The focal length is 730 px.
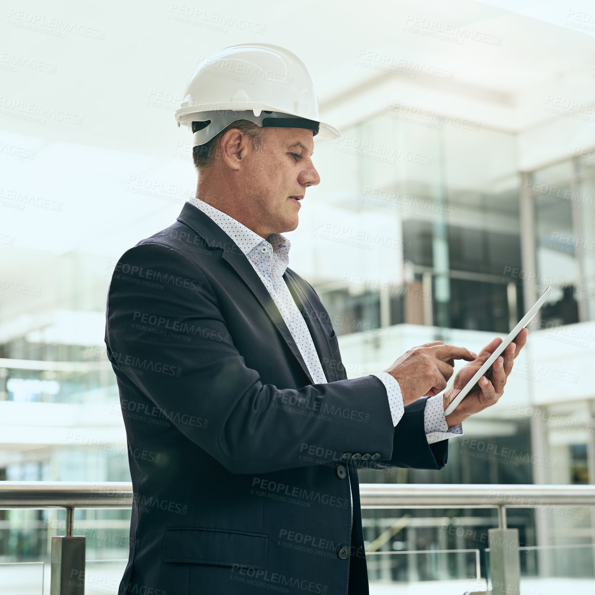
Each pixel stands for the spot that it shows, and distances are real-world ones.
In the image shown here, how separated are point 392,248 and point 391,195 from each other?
0.87 meters

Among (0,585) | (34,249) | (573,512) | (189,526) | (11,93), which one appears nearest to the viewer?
(189,526)

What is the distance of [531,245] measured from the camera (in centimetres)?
1323

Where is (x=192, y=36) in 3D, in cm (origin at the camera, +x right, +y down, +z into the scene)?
(-119, -295, 823)

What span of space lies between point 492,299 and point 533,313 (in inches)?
473

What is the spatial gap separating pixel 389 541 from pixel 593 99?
7.33 meters

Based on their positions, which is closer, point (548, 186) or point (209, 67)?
point (209, 67)

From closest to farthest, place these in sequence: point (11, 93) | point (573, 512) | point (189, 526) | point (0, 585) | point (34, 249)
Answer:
point (189, 526), point (0, 585), point (11, 93), point (573, 512), point (34, 249)

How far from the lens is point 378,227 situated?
1185cm

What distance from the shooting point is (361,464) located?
156 cm

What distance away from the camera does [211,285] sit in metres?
1.40

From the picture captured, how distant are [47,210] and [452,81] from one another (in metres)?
7.32

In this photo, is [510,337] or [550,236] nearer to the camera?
[510,337]

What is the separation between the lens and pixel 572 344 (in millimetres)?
11742

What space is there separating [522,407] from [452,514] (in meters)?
2.41

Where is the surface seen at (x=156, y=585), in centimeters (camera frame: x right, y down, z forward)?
(-25, 50, 128)

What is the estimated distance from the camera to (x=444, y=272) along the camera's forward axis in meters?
12.5

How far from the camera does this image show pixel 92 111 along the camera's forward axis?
990 centimetres

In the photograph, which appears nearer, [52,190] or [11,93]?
[11,93]

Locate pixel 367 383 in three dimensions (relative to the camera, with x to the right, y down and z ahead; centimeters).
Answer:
(13, 16, 134)

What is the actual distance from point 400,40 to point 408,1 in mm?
1237

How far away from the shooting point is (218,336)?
1302 mm

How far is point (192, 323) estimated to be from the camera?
51.2 inches
